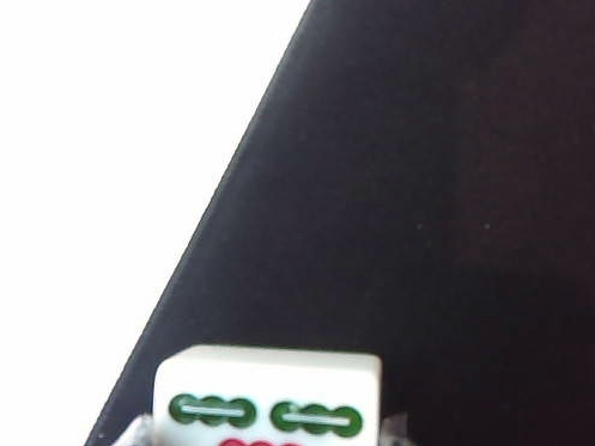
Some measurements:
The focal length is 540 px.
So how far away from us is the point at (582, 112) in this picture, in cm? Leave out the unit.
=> 11.4
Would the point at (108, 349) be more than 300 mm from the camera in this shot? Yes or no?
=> No
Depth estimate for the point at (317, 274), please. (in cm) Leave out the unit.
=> 12.3
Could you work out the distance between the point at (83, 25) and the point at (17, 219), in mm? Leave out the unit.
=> 51
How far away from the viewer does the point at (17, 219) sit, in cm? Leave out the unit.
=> 14.0
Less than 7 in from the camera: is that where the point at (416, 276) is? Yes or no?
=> Yes
